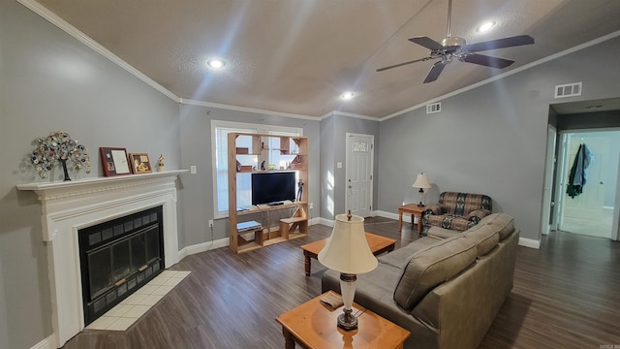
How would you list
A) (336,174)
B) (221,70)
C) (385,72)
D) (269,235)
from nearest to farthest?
(221,70)
(385,72)
(269,235)
(336,174)

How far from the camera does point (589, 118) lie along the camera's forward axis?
4512 mm

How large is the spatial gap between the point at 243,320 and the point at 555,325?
2.86m

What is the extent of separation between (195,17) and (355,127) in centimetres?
419

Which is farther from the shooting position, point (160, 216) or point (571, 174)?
point (571, 174)

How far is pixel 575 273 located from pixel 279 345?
12.7 ft

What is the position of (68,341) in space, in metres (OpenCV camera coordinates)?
(-2.01, 1.39, 2.02)

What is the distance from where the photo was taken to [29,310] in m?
1.77

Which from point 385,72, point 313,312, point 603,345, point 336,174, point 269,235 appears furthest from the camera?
point 336,174

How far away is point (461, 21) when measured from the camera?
2635mm

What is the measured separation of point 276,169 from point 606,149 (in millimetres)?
8047

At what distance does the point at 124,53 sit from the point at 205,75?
82 centimetres

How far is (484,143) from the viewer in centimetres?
461

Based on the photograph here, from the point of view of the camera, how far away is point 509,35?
3.05 meters

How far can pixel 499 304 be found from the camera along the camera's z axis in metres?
2.26

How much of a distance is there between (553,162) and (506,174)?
1100 millimetres

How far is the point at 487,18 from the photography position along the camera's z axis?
2635 mm

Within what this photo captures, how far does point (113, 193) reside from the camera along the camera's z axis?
2.46 metres

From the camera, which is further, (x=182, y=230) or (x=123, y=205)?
(x=182, y=230)

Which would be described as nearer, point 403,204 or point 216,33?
point 216,33

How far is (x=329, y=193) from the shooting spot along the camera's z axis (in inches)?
215

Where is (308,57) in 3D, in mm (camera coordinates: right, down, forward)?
(-18, -1406, 2936)

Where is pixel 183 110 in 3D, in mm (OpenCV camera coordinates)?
(-1945, -991, 3748)
